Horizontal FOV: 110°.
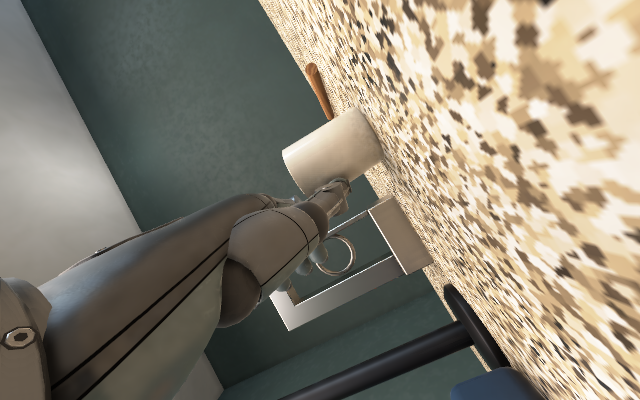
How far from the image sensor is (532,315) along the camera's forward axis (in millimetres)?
94

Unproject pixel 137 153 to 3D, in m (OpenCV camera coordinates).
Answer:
(-1.551, -0.395, 1.928)

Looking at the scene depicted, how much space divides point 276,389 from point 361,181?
147.6 centimetres

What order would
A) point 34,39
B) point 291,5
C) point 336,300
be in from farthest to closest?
1. point 34,39
2. point 336,300
3. point 291,5

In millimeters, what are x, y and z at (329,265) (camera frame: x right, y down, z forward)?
(69, 478, 1656)

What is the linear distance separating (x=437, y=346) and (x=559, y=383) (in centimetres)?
15.7

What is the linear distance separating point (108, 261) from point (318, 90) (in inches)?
12.82

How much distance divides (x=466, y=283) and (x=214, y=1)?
7.979ft

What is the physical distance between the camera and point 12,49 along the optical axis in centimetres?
180.7

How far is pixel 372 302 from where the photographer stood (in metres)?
1.608

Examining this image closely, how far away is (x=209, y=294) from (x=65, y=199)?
7.565ft

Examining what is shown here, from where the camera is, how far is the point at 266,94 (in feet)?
5.584

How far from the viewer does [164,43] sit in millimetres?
1847

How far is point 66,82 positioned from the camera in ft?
6.698

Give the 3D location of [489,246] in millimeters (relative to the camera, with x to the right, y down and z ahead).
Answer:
(71, 20, 95)

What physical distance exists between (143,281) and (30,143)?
251.8 cm

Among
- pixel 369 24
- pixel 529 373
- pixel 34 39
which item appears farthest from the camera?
pixel 34 39

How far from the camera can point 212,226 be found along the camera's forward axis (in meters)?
0.087

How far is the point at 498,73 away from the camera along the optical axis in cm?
4.3

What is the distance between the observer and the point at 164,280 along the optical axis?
0.060 m

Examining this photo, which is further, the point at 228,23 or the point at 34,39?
the point at 34,39

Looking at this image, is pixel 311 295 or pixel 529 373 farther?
pixel 311 295

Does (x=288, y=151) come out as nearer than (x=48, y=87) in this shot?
Yes
